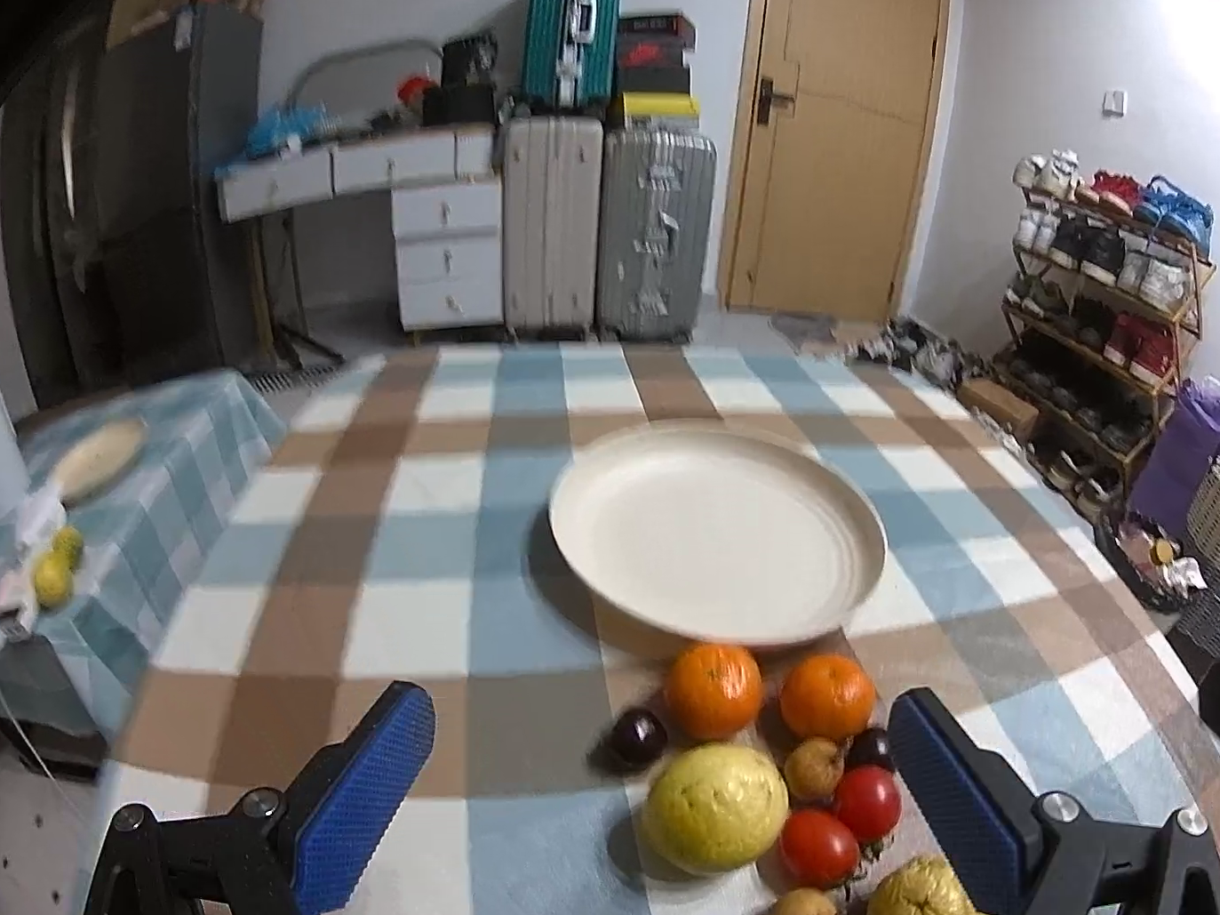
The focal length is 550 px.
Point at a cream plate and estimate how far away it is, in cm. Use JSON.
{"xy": [711, 531], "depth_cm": 33.8}
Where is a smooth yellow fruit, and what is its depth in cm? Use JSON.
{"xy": [716, 808], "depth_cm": 15.9}
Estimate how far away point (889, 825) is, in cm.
17.8
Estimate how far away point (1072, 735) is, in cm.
22.9
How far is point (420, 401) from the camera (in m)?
0.452
